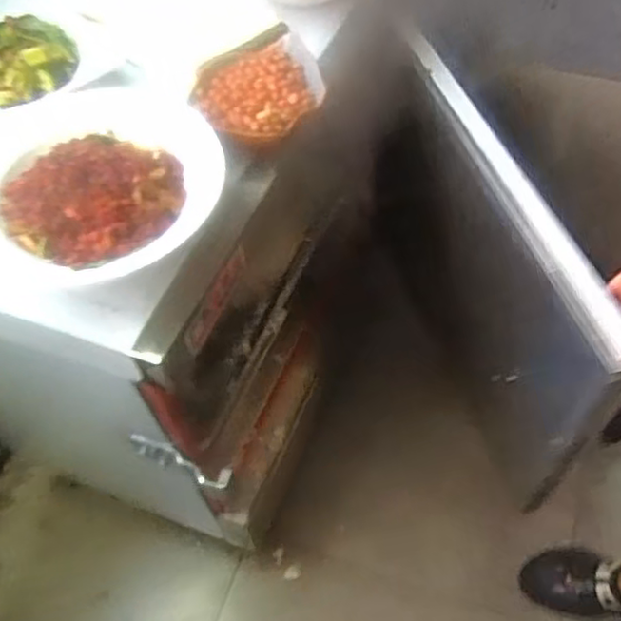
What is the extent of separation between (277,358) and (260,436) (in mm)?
137

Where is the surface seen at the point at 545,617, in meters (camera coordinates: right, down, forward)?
(0.442, 0.580, 1.113)

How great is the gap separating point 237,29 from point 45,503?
0.962 meters

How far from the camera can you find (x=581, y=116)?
3.543ft

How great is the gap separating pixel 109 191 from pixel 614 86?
2.712 feet

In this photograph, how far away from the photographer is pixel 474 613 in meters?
1.138

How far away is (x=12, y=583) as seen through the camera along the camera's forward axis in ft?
3.996

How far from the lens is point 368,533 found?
122.7cm

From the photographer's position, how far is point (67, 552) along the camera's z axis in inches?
48.64

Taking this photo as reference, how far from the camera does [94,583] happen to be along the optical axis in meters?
1.199

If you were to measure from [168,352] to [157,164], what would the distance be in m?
0.177

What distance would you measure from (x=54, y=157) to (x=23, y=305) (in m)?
0.135

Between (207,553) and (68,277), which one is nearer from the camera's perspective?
(68,277)

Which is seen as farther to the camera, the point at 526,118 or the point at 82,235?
the point at 526,118

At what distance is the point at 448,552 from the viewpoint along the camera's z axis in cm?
120.4

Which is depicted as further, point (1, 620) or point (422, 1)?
point (1, 620)

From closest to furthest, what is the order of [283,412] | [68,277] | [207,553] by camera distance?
[68,277]
[283,412]
[207,553]

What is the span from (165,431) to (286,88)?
0.415m

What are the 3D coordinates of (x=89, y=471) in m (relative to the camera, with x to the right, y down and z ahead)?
(-0.391, 0.290, 1.114)

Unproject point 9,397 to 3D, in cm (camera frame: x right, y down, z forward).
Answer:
(-49.1, 14.7, 104.9)

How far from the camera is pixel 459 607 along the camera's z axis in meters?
1.147

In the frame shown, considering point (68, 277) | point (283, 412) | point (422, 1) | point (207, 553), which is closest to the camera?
point (68, 277)

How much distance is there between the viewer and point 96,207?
58.2 cm
